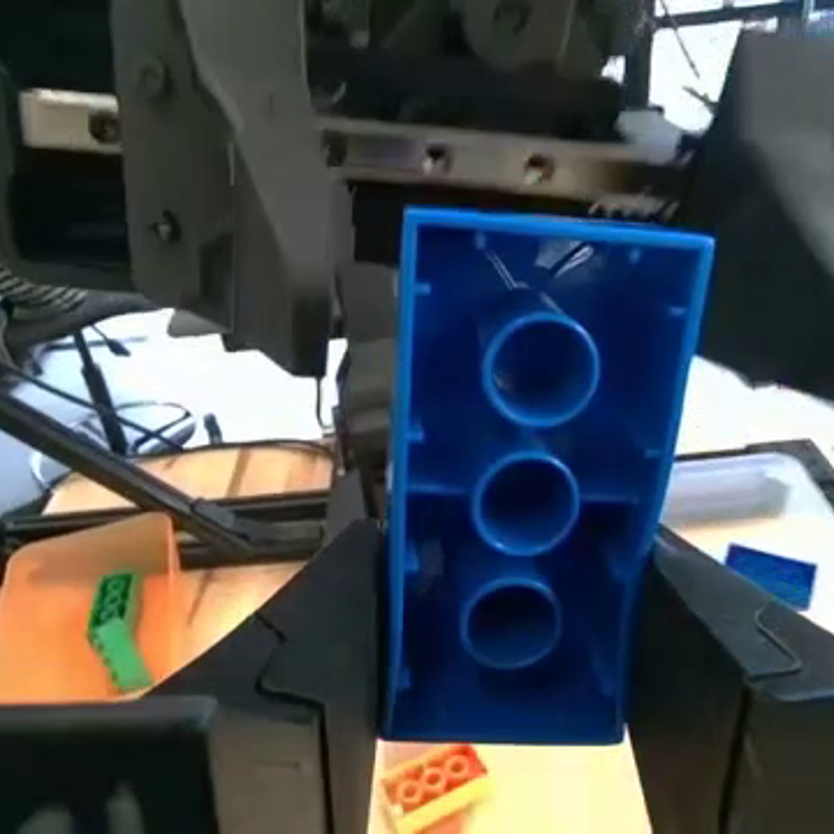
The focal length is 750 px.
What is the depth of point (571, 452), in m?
0.090
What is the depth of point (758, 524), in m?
0.617
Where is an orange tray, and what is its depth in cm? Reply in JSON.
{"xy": [45, 661], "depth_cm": 56.0}
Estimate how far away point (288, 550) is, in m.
0.646
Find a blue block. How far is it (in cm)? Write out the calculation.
Pixel: (550, 302)
Endpoints: (519, 743), (559, 218)
Span in the image = sqrt((559 - 519)^2 + (743 - 218)^2) = 527 px
True span ≈ 6.3 cm
Depth = focal length * true span / span in the image = 750 * 6.3 / 527 = 9.0 cm
